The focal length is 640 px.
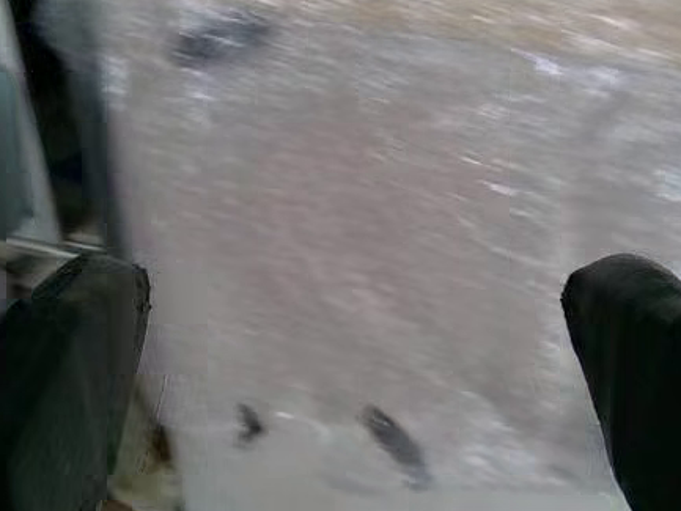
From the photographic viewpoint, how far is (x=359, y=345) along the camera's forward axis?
327 millimetres

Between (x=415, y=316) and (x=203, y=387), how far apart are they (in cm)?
15.0

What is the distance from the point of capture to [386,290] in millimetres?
307

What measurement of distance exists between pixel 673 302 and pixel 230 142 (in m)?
0.23

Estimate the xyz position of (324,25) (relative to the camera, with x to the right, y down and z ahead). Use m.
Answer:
(-0.006, -0.090, 0.247)

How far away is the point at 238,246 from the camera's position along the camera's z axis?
316 mm

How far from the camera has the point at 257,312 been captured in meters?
0.34

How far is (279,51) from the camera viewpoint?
0.26m

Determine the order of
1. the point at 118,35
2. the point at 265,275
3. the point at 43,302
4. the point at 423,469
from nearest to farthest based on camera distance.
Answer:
the point at 43,302, the point at 118,35, the point at 265,275, the point at 423,469

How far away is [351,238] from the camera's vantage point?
0.30 meters

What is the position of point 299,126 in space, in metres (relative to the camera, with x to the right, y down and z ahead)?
(-0.018, -0.056, 0.273)

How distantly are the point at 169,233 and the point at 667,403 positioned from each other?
0.28m

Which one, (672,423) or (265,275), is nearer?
(672,423)

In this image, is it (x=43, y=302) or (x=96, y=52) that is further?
(x=96, y=52)

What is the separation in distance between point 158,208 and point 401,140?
0.428ft

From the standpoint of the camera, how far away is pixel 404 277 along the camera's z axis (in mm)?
301

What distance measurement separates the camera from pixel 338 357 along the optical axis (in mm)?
336

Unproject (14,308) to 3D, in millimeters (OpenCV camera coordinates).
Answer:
(-39, 6, 73)

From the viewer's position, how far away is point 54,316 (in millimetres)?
71

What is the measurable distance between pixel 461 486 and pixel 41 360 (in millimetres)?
364

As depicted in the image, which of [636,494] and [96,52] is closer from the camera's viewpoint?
[636,494]

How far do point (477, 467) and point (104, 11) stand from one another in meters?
0.31

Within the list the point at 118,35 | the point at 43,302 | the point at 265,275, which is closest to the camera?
the point at 43,302
